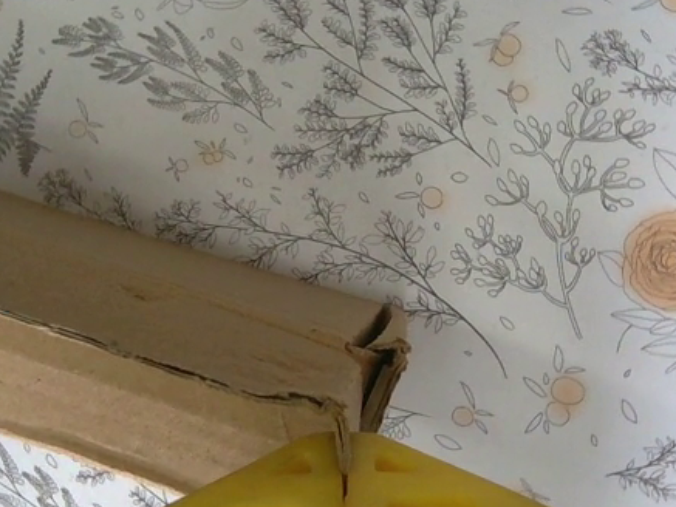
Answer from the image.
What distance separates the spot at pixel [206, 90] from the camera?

Roughly 26.1cm from the viewpoint.

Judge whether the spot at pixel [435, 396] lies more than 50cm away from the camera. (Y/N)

N

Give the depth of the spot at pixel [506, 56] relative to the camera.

24.4cm from the camera.

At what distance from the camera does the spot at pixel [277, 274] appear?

The spot at pixel [277, 274] sits about 25.4cm away.

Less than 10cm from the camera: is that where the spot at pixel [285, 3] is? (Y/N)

N

